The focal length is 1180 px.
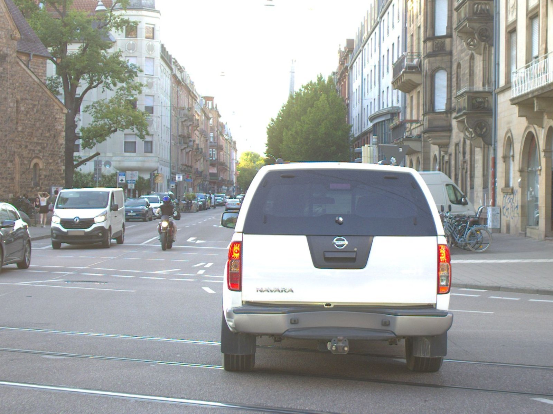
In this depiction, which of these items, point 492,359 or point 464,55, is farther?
point 464,55

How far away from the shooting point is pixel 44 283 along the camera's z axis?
21.4 meters

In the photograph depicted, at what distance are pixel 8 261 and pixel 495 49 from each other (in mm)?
29519

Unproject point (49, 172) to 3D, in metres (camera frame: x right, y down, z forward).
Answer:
(-14.12, -2.12, 73.86)

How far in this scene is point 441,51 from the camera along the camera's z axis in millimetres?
56901

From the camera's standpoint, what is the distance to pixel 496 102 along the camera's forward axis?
45.8 metres

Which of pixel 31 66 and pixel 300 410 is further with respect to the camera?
pixel 31 66

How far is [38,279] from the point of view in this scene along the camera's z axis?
22.7 meters

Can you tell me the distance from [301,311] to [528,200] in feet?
109

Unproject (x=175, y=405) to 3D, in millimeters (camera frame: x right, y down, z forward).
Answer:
(-749, 1460, 8785)

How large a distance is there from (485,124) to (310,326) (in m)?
38.0

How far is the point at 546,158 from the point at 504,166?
15.0 ft

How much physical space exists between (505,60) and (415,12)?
34196mm

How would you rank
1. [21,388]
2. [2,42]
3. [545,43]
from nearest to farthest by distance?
[21,388] → [545,43] → [2,42]

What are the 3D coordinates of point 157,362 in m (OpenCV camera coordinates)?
(-1.10, 1.43, 10.93)

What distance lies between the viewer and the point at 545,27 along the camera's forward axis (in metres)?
39.5

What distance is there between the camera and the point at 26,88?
69.6 m

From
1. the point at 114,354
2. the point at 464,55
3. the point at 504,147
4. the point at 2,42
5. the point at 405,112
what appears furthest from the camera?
the point at 405,112

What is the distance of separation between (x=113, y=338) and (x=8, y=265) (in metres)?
10.8

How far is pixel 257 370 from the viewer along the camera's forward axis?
9.57 meters

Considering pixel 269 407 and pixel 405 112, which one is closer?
pixel 269 407

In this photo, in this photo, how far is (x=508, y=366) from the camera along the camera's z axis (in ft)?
36.1

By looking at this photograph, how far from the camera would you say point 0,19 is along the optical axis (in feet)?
221
